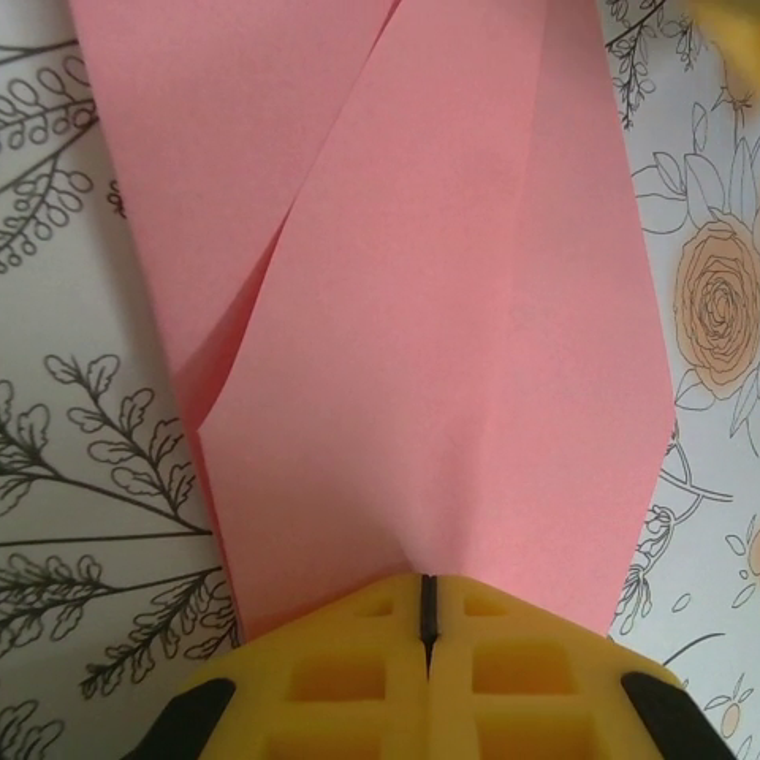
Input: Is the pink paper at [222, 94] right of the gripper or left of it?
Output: left
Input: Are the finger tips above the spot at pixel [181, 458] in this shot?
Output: no
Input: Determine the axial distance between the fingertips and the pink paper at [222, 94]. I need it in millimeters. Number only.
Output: 13
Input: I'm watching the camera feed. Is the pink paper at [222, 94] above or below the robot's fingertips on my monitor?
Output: above
